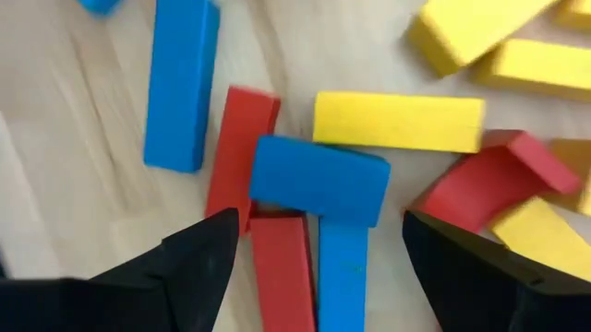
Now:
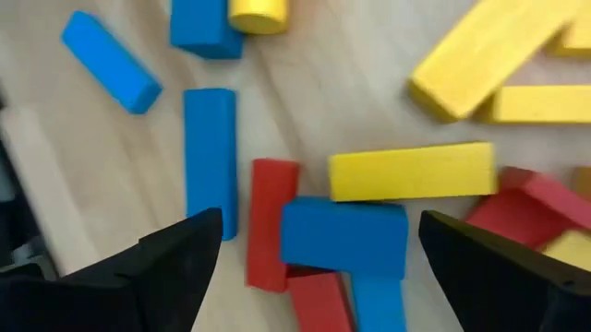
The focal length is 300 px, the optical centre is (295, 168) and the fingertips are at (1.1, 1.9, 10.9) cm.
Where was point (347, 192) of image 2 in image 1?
[329, 133]
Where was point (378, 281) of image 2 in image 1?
[347, 227]
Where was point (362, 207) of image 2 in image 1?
[342, 151]
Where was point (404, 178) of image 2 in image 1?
[391, 126]
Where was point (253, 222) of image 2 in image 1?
[220, 155]
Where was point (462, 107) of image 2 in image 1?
[466, 53]
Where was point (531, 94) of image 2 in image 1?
[535, 51]
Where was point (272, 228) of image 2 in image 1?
[242, 162]
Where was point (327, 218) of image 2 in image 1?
[304, 160]
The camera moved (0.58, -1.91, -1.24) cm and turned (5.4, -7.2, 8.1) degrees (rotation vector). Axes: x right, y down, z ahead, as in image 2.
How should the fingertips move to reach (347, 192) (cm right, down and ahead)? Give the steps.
In image 1: (329, 133)
Lens distortion: small
Corrected for the turn = (329, 133) rotated by (-5.4, 7.2, -8.1) degrees = (364, 154)
Disparity in y = 154 − 192 = -38 px
Pixels from centre = 154 − 168 = -14 px
Depth = (focal length × move down − pixels from centre × move ahead) / disparity = (300 × (-1.91) − (-14) × (-1.24)) / (-38) = (-573 − 17.36) / (-38) = -590.36 / (-38) = 15.5 cm
Right of the camera = (x − centre x) × depth / focal length = (347 − 295) × 15.5 / 300 = 2.7 cm
Down from the camera = (y − centre y) × depth / focal length = (192 − 168) × 15.5 / 300 = 1.2 cm
Offset = (right, down, depth) − fingertips = (2.7, 1.2, 15.5) − (1.1, 1.9, 10.9) = (1.6, -0.7, 4.6) cm
Between the fingers? no
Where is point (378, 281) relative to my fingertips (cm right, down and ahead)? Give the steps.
In image 1: (347, 227)
Lens distortion: small
Corrected for the turn = (347, 227) rotated by (-5.4, 7.2, -8.1) degrees = (399, 248)
Disparity in y = 248 − 281 = -33 px
Pixels from centre = 248 − 168 = 80 px
Depth = (focal length × move down − pixels from centre × move ahead) / disparity = (300 × (-1.91) − 80 × (-1.24)) / (-33) = (-573 − (-99.2)) / (-33) = -473.8 / (-33) = 14.4 cm
Right of the camera = (x − centre x) × depth / focal length = (378 − 295) × 14.4 / 300 = 4.0 cm
Down from the camera = (y − centre y) × depth / focal length = (281 − 168) × 14.4 / 300 = 5.4 cm
Offset = (right, down, depth) − fingertips = (4.0, 5.4, 14.4) − (1.1, 1.9, 10.9) = (2.9, 3.5, 3.5) cm
Between the fingers? no
